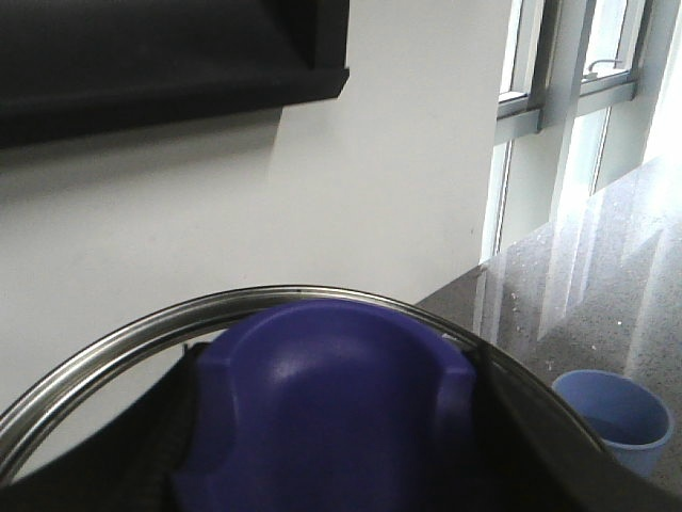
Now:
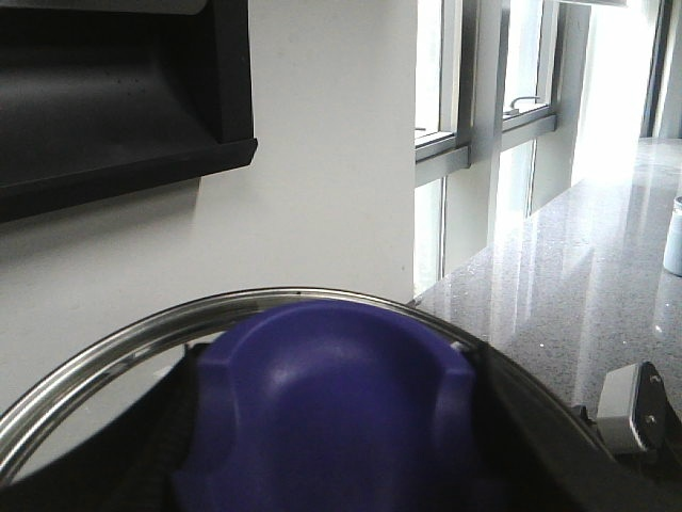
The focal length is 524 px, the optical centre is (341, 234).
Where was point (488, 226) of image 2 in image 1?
[553, 197]
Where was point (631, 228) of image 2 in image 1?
out of view
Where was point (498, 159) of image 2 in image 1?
[571, 126]
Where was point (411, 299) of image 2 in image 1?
[477, 264]
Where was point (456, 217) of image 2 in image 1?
[519, 184]
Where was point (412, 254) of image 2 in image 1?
[484, 216]
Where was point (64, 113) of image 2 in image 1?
[152, 19]
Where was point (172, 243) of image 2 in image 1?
[247, 180]
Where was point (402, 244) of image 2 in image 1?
[475, 205]
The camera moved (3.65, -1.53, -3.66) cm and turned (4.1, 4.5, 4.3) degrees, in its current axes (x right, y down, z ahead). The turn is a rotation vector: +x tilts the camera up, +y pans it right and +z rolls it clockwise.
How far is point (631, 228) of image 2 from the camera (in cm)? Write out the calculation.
Match in image 1: out of view, so can't triangulate
Depth by eye ≈ 108.6 cm
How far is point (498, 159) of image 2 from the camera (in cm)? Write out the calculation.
Match in image 1: (571, 126)
Lens distortion: small
Corrected for the turn = (571, 126) rotated by (-4.1, -4.5, -4.3) degrees = (514, 153)
Shift in x = 514 - 498 = 16 px
Pixels from centre = 514 - 341 = 173 px
Depth = (focal length × move right - pixels from centre × move ahead) / shift = (524 × 3.65 - 173 × (-3.66)) / 16 = (1912.6 - (-633.18)) / 16 = 2545.78 / 16 = 159.1 cm
